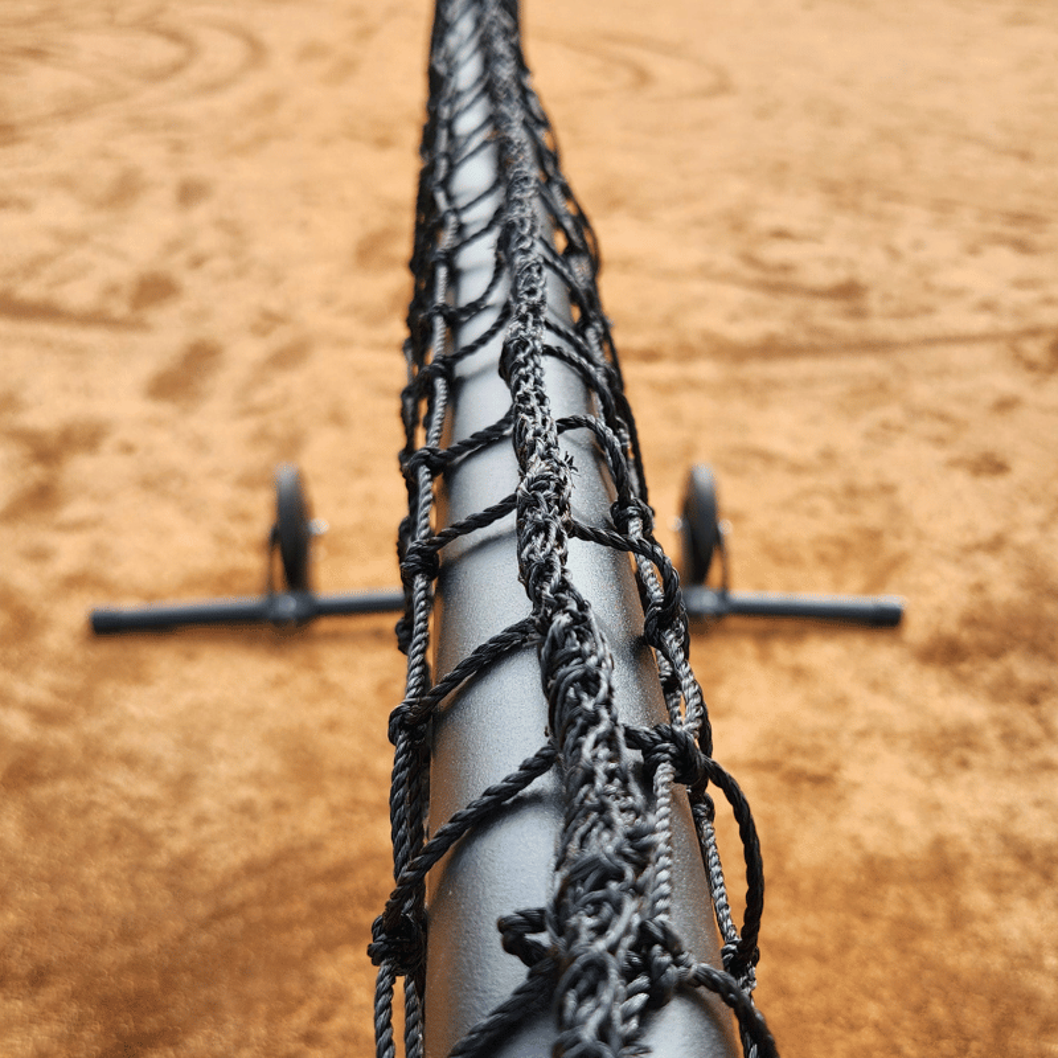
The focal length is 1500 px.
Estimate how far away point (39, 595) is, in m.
1.95
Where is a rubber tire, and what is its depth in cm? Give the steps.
Position in the image: (292, 527)
Endpoints: (287, 463), (298, 590)
Size in the image = √((298 - 287)² + (590 - 463)²) = 127 px
True size ≈ 15.8 cm
Distance = focal length × true size / size in the image = 1500 × 15.8 / 127 = 186.6 cm
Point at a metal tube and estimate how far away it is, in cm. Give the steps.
Position in the image: (245, 610)
Endpoints: (91, 623), (404, 599)
Size in the image = √((404 - 91)² + (623 - 599)²) = 314 px
True size ≈ 39.5 cm
Distance = focal length × true size / size in the image = 1500 × 39.5 / 314 = 188.7 cm
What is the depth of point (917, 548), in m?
2.04
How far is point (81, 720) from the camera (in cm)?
178.2
